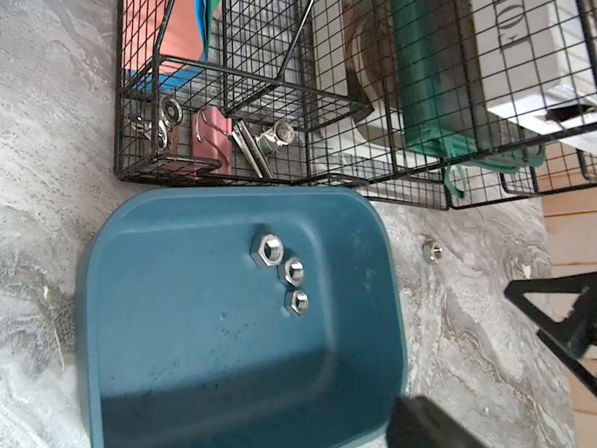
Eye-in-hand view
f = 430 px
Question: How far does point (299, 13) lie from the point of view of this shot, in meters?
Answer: 0.416 meters

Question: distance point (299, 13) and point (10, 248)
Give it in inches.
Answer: 12.8 inches

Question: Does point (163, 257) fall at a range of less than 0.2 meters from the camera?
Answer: nope

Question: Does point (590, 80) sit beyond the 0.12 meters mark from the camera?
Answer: yep

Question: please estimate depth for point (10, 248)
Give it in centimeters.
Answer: 23.1 centimeters

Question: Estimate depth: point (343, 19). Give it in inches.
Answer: 15.0 inches

